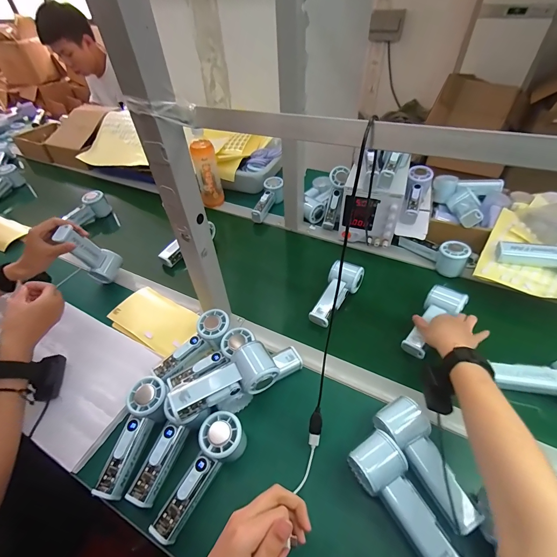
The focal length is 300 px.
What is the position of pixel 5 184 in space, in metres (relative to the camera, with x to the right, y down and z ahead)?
(-0.958, -0.329, 1.055)

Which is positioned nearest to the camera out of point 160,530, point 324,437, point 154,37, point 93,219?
point 154,37

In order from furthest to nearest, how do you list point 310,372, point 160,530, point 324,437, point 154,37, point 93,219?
1. point 93,219
2. point 310,372
3. point 324,437
4. point 160,530
5. point 154,37

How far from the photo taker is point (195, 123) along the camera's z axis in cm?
34.9

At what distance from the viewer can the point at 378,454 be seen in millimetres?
383

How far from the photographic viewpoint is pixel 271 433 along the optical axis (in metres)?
0.47

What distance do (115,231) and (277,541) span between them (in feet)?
3.13

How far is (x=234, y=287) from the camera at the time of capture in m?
1.45

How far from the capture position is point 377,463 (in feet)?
1.23

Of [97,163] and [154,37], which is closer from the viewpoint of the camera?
[154,37]

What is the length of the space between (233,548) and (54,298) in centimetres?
47.6

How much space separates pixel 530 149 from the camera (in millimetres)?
218

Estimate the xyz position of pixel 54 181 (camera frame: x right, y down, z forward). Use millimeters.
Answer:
(-934, -404, 1252)

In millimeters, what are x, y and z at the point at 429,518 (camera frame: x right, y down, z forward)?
(178, 282, 354)

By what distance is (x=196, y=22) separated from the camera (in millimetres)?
949

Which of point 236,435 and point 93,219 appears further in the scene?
point 93,219

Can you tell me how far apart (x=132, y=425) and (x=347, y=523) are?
317mm

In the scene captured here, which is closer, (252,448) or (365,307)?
(252,448)

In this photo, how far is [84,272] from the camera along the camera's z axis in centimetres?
75.7

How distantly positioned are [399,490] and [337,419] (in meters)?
0.11

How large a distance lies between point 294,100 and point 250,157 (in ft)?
1.27

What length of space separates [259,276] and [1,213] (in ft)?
3.28

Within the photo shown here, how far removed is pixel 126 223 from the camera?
3.234 ft
